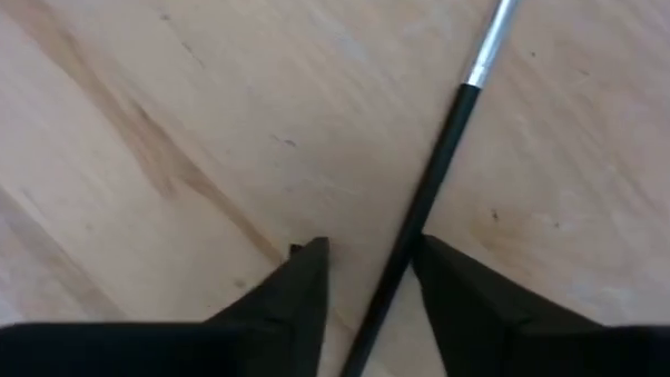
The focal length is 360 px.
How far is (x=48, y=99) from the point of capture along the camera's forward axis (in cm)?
8.6

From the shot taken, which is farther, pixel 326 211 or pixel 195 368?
pixel 326 211

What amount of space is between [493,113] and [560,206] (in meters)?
0.029

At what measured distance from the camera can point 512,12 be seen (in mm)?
86

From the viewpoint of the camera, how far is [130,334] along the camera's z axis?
35mm

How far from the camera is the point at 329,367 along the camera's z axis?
0.301 ft

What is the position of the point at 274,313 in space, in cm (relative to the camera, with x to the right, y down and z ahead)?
(-1.0, 2.1, 6.1)

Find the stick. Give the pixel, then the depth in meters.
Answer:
[424, 210], 0.089 meters

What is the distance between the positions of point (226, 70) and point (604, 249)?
0.342 feet

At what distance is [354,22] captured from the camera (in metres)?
0.086

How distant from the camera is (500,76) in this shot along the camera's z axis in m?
0.087

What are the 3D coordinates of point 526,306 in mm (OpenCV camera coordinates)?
(34, 21, 63)

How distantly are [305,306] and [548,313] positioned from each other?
0.043m

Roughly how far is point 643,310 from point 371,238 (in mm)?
74

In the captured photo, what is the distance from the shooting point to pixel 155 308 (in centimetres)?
9.0

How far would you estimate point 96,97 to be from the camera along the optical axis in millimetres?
86

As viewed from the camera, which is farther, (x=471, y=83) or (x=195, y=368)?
(x=471, y=83)

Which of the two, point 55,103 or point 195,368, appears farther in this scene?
point 55,103
